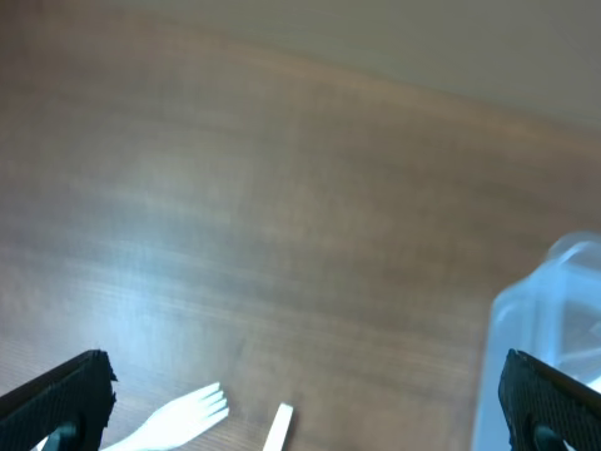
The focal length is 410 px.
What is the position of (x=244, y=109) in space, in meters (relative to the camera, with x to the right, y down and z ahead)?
(-0.055, -0.115, 0.405)

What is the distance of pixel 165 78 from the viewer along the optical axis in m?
0.418

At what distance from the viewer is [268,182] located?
0.373 m

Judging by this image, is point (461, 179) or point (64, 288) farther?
point (461, 179)

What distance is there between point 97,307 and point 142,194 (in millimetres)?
103

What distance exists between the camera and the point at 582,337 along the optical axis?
0.321 metres

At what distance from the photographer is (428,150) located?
0.392 meters

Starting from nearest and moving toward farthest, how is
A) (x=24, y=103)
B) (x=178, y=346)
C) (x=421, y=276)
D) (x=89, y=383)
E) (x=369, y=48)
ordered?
(x=89, y=383) → (x=178, y=346) → (x=421, y=276) → (x=369, y=48) → (x=24, y=103)

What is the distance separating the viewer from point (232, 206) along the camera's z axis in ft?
1.192

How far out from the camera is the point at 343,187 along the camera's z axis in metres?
0.373

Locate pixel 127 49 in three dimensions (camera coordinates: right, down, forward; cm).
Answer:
(-18.3, -18.6, 43.1)

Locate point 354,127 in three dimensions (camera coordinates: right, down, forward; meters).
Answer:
(0.054, -0.097, 0.400)

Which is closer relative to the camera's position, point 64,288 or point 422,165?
point 64,288

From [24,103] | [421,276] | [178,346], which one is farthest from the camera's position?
[24,103]

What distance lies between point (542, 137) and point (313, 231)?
25.2 cm

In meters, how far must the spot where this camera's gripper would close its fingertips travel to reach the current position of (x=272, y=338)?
0.231

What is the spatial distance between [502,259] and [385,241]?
0.341 ft

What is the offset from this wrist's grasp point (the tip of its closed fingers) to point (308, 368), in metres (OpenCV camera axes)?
(0.005, 0.076, 0.215)

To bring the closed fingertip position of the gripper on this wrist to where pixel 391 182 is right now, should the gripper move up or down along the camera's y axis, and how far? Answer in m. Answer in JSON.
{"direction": "up", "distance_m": 0.074}

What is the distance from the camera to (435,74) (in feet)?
1.224

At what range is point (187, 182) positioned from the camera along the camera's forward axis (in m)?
0.371

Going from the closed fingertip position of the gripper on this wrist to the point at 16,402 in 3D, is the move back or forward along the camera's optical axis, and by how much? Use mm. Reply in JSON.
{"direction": "back", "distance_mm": 27}

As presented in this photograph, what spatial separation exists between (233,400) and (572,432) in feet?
0.877

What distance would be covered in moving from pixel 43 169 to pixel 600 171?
529mm

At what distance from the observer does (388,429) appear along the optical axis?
29.5 cm

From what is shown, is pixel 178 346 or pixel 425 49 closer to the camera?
pixel 178 346

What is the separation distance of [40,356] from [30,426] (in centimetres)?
29.1
